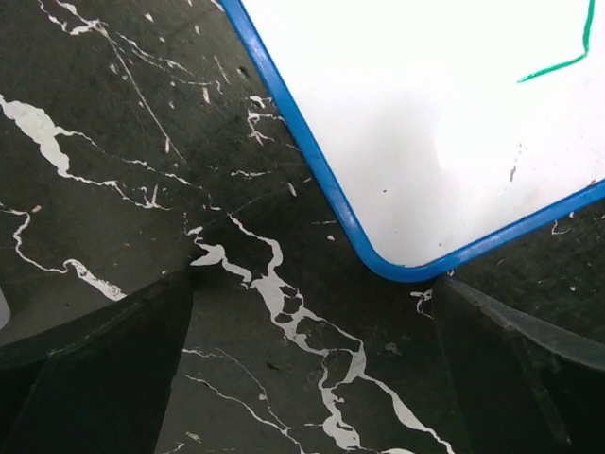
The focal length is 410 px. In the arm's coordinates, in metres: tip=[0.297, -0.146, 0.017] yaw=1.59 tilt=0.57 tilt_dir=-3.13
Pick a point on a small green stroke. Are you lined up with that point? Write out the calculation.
Small green stroke: pixel (548, 70)
Going straight down, the gripper lands at: (310, 277)
Gap right in the image ≈ 0.074 m
Gap up in the image ≈ 0.072 m
Image right, in the arm's axes = (cos(yaw), sin(yaw)) = (cos(1.59), sin(1.59)) = (-0.019, 1.000)
Image up, in the arm's axes = (-sin(yaw), cos(yaw)) = (-1.000, -0.019)
Move = gap right · image right + gap up · image up = 0.074 · (-0.019, 1.000) + 0.072 · (-1.000, -0.019) = (-0.073, 0.073) m
New position = tip + move = (0.297, -0.146) + (-0.073, 0.073) = (0.224, -0.073) m
Length of the move = √((-0.073)² + 0.073²) = 0.103 m
Lined up (within 0.02 m)? 0.103 ≥ 0.02, so no
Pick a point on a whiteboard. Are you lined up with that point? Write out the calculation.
Whiteboard: pixel (478, 113)
Going straight down, the gripper lands at: (310, 277)
Gap right in the image ≈ 0.054 m
Gap up in the image ≈ 0.059 m
Image right, in the arm's axes = (cos(yaw), sin(yaw)) = (cos(1.59), sin(1.59)) = (-0.019, 1.000)
Image up, in the arm's axes = (-sin(yaw), cos(yaw)) = (-1.000, -0.019)
Move = gap right · image right + gap up · image up = 0.054 · (-0.019, 1.000) + 0.059 · (-1.000, -0.019) = (-0.060, 0.053) m
New position = tip + move = (0.297, -0.146) + (-0.060, 0.053) = (0.237, -0.093) m
Length of the move = √((-0.060)² + 0.053²) = 0.080 m
Lined up (within 0.02 m)? 0.080 ≥ 0.02, so no
